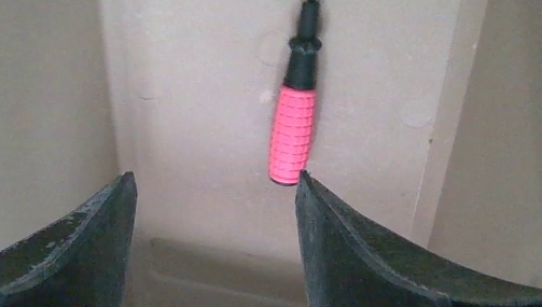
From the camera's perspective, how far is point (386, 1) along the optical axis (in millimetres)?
222

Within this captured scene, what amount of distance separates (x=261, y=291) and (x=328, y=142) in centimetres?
12.7

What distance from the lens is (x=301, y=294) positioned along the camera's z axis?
32.2 centimetres

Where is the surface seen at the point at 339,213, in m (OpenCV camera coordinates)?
(0.015, 0.014, 0.110)

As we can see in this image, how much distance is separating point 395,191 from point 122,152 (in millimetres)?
166

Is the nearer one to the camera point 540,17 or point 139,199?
point 540,17

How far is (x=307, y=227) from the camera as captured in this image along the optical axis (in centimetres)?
13.0

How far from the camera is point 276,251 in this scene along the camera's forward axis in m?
0.308

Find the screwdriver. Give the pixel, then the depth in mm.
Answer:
[293,131], 241 mm

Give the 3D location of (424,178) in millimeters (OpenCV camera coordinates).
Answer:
(83, 13, 265)

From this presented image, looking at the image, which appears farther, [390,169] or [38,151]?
[390,169]

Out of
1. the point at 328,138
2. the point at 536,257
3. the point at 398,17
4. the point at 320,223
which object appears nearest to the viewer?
the point at 320,223

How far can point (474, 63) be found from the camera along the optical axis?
0.228m

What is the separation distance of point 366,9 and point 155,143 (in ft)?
0.475

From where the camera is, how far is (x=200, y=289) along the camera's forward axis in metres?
0.337

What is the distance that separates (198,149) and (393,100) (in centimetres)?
11.4

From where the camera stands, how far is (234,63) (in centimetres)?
24.8

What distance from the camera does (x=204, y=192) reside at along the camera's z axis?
0.965 feet
